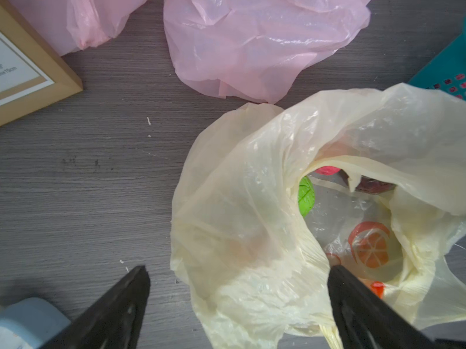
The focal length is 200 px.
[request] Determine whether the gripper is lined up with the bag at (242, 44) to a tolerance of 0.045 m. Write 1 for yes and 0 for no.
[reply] 0
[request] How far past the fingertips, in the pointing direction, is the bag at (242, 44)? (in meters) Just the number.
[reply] 0.155
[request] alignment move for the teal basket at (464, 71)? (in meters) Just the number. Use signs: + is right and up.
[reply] (+0.256, +0.081)
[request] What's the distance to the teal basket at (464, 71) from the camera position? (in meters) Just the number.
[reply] 0.216
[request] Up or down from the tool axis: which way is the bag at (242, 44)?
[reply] up
